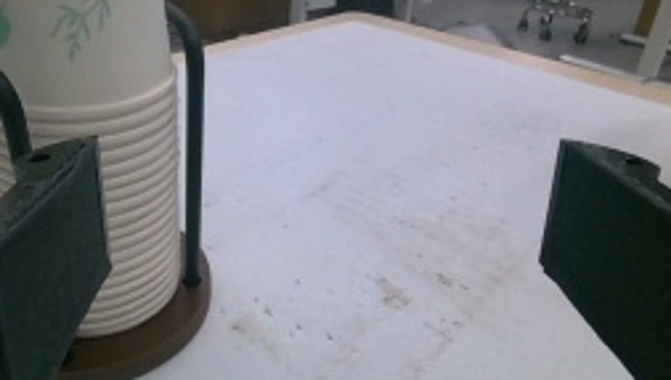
1. I want to know how far the surface at <407, 123> is from the holder at <149, 330>. In cm, please. Roughly is fine. Format: JSON
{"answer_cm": 29}
2. Distance of the surface at <515, 322> relative to the surface at <104, 81> (cm)? Roughly is fine. Format: JSON
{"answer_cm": 21}
3. depth check: the surface at <407, 123> beyond the holder at <149, 330>? Format: JSON
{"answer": true}
4. Order the surface at <128, 11> and the surface at <515, 322> by distance to the camera: which is closest? Format: JSON
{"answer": "surface at <128, 11>"}
5. The surface at <648, 19> — depth (cm)? Roughly is fine. Format: JSON
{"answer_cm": 327}
